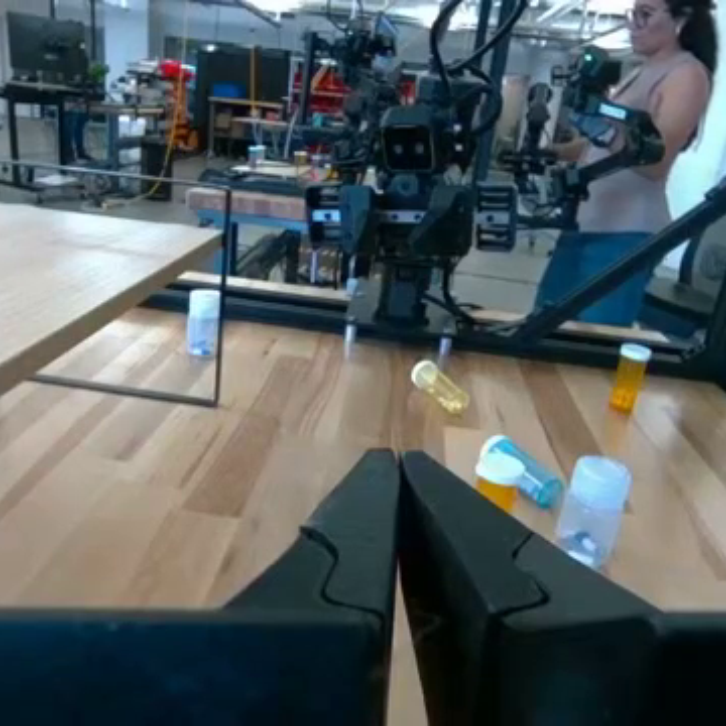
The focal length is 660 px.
Give the coordinates of the blue bottle relative to where the fingertips meet when the gripper is closed, in inches, camera axes x right, y down, z forward.
(5.0, 2.4, 13.7)

